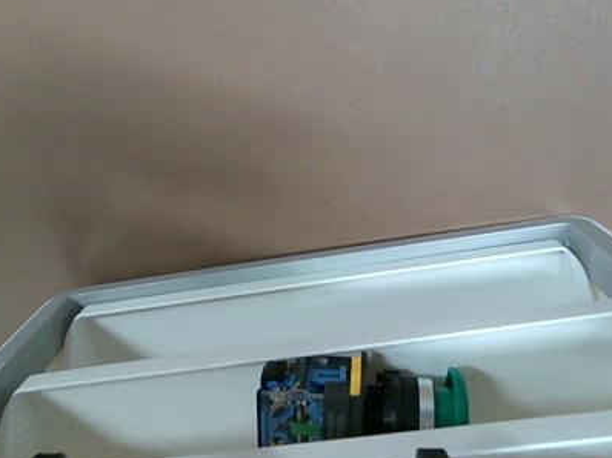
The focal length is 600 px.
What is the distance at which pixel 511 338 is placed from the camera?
224mm

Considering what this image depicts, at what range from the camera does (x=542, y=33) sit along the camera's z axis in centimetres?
27.4

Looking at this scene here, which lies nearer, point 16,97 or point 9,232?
point 16,97

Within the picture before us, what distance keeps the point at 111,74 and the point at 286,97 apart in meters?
0.09

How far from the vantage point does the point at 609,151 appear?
0.954 ft

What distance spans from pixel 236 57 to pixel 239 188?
0.07m

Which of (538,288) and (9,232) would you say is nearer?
(538,288)

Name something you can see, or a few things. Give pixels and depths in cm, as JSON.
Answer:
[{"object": "drawer", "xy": [352, 311], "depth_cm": 29.4}, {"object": "green-capped switch", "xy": [360, 400], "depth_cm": 20.8}]

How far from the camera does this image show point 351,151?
0.30 m

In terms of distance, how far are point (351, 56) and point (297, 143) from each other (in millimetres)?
49

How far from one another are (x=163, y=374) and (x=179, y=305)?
0.231 ft

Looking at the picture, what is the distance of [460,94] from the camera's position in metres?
0.28

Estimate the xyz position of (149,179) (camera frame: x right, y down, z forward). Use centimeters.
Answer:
(-8.1, -2.6, 30.7)

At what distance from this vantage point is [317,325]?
0.29 meters

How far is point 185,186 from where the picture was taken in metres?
0.31

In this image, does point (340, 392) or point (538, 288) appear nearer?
point (340, 392)

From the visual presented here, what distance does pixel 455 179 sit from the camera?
0.982ft

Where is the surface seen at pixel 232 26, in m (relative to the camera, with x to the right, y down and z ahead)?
(-0.034, -0.094, 0.279)
